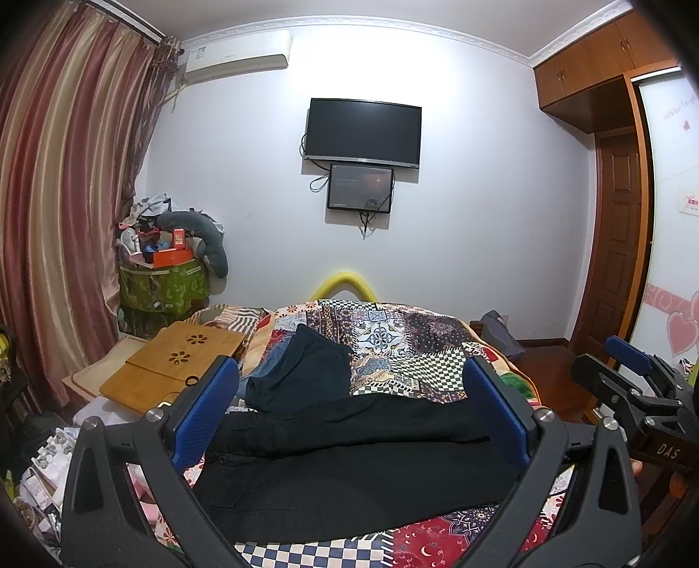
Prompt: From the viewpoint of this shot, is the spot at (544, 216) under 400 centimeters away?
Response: Yes

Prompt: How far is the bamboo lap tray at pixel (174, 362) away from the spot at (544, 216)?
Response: 244.5 centimeters

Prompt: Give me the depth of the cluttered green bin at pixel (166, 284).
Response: It's roughly 134.4 centimeters from the lens.

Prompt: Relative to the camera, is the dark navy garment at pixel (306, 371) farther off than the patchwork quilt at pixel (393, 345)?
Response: No

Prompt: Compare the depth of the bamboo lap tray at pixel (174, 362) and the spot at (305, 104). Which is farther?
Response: It would be the spot at (305, 104).

